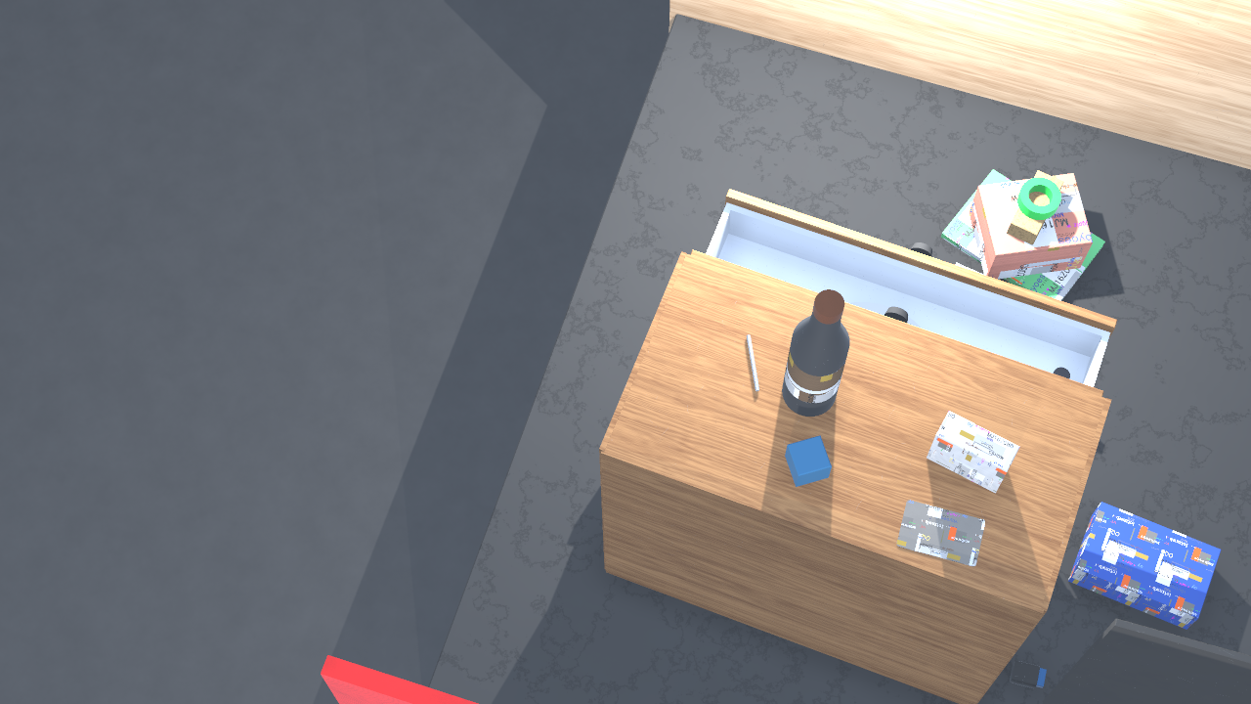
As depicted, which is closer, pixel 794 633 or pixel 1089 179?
pixel 794 633

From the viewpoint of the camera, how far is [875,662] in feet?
7.76

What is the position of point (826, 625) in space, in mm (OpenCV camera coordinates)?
(245, 334, 2303)

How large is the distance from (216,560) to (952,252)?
135.5 cm

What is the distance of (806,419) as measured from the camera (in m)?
2.06

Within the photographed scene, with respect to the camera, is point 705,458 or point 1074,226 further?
point 1074,226

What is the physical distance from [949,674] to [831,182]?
75.3cm

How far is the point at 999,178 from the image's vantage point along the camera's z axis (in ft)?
8.77

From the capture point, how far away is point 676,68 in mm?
2762

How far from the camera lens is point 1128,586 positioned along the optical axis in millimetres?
2391

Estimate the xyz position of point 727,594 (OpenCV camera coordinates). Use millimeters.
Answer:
(127, 302, 2345)

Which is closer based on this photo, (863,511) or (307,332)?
(863,511)

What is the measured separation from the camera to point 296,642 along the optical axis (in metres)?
3.12

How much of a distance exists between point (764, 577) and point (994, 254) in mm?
609

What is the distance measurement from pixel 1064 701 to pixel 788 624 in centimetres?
34.8

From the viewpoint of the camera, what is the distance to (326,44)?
3.58m

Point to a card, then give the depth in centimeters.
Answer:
(941, 533), 201.0 centimeters

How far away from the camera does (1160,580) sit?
94.26 inches
